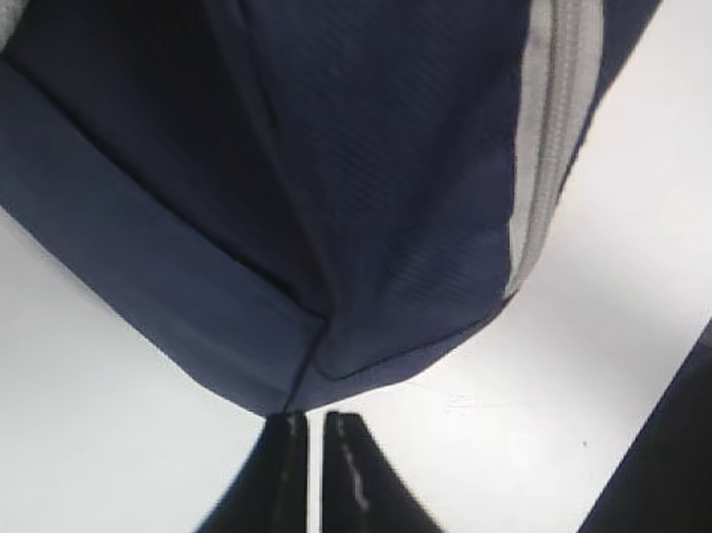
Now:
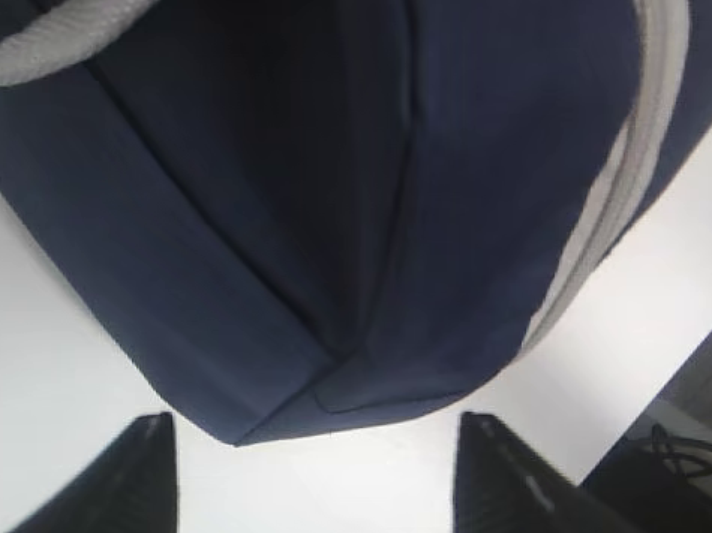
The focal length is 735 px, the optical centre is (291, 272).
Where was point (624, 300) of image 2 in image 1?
[671, 205]
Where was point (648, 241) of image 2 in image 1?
[686, 139]
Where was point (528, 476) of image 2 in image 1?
on the gripper
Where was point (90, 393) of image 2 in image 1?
[138, 398]
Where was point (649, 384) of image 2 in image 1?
out of view
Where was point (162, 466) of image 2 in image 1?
on the gripper
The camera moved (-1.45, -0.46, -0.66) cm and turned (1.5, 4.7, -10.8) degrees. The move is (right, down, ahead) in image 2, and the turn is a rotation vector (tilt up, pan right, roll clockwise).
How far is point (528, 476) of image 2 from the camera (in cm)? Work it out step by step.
Match in image 1: it moves with the camera, so can't triangulate
Estimated depth ≈ 9.5 cm
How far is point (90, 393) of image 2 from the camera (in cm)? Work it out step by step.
Match in image 1: (138, 398)
Lens distortion: small
Corrected for the turn = (138, 398) rotated by (-1.5, -4.7, 10.8) degrees = (50, 383)
Shift in x = 50 - 90 = -40 px
Pixels from centre = 50 - 291 = -241 px
Depth = (focal length * move right - pixels from centre * move ahead) / shift = (735 * (-1.45) - (-241) * (-0.66)) / (-40) = (-1065.75 - 159.06) / (-40) = -1224.81 / (-40) = 30.6 cm
